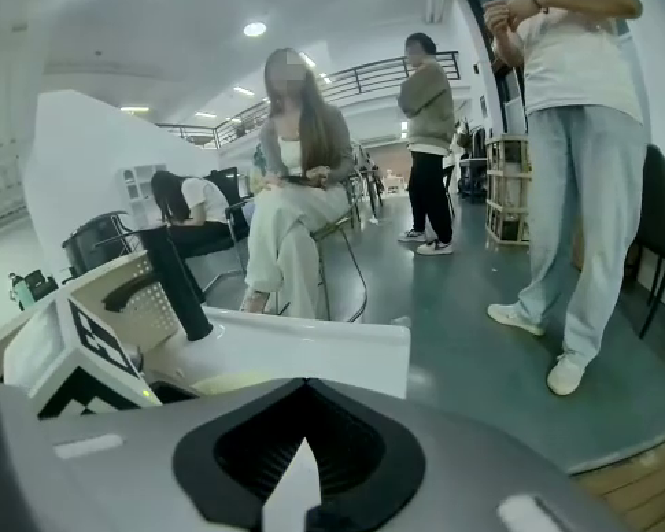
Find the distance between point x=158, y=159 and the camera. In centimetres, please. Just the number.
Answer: 292.0
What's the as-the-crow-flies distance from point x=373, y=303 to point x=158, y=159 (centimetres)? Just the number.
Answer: 451.7
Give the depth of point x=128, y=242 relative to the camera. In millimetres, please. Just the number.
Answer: 1780
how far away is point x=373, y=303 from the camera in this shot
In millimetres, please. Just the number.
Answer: 1124
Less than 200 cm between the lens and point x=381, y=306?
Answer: yes
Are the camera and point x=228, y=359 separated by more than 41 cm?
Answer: no
